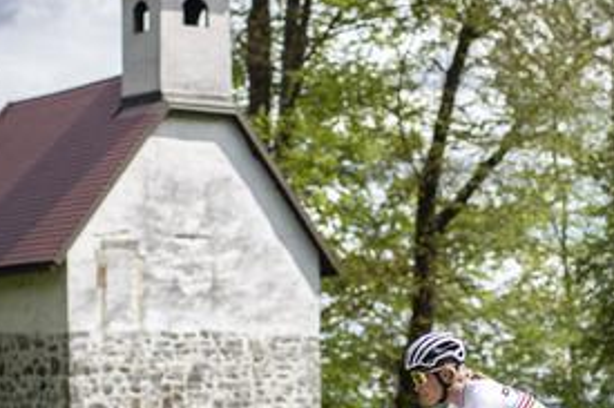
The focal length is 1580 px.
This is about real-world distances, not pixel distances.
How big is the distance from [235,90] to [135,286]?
610cm

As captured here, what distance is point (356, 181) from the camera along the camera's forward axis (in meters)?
28.5

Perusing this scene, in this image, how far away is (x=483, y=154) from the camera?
2882 cm

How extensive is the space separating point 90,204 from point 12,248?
1672 millimetres

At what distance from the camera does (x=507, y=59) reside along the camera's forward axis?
27852 mm

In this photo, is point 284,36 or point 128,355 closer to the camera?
point 128,355

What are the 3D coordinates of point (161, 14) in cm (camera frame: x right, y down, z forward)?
(-231, -302, 2555)

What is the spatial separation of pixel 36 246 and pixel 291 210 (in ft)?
14.2

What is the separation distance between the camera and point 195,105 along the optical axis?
82.9ft

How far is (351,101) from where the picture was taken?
28110 mm

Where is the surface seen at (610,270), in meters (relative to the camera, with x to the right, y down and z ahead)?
(4.10, 0.90, 21.18)

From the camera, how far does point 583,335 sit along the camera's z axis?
21.8m

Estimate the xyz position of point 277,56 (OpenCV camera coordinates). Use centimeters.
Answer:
(-52, -267, 2903)

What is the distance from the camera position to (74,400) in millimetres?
23488

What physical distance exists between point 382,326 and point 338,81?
470 cm

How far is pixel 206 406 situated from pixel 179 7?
641cm

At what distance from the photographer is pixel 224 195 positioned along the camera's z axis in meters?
25.5

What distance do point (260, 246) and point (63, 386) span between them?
13.5ft

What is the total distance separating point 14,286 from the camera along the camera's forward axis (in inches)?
983
